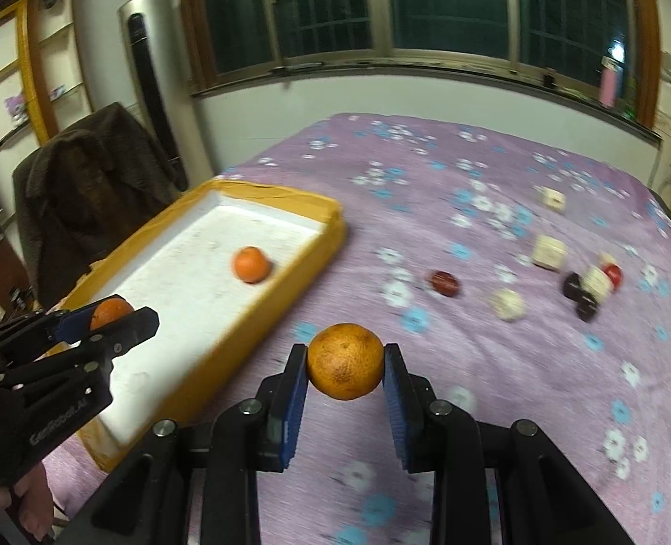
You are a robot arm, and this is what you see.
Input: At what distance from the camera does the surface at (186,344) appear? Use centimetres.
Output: approx. 21.7 cm
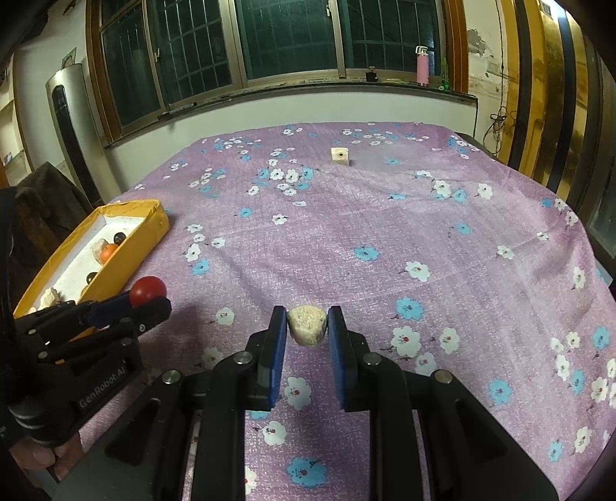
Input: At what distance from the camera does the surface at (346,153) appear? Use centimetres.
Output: approx. 33.5 cm
